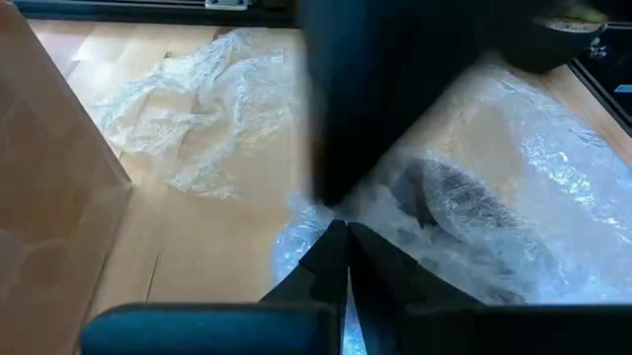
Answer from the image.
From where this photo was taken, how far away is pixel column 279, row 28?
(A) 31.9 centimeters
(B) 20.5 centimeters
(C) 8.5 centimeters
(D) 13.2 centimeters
A

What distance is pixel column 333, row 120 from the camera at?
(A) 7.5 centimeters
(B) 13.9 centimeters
A

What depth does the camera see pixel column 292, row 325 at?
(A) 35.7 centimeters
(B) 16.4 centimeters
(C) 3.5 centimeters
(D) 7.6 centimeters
C

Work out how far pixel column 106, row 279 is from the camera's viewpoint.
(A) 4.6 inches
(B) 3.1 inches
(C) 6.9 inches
C

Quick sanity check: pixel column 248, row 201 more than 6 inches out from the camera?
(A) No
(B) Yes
B

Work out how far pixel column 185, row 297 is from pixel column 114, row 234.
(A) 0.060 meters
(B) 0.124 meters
A

